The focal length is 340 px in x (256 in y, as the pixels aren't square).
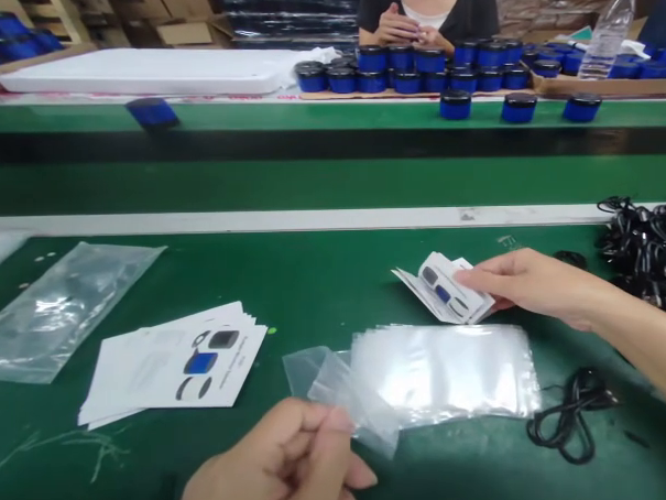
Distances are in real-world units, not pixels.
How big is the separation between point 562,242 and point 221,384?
1.128ft

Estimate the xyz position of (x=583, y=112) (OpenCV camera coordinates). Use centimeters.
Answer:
(44.8, -33.0, 49.4)

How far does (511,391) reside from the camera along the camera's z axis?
0.810ft

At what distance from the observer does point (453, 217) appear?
0.38 m

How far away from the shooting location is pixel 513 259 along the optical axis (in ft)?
0.81

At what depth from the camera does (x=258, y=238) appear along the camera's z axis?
1.361 feet

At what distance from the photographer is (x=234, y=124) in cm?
72.6

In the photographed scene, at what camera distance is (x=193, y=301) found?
379mm

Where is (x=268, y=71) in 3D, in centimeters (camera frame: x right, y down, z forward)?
(-13.9, -50.1, 72.9)

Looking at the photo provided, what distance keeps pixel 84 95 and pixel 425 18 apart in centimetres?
79.5

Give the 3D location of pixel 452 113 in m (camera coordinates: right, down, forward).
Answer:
(0.214, -0.335, 0.572)

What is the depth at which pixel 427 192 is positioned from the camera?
1319 mm

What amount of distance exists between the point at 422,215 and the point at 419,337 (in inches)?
7.29

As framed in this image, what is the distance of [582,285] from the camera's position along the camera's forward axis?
0.20 metres

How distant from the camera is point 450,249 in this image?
35.5 centimetres
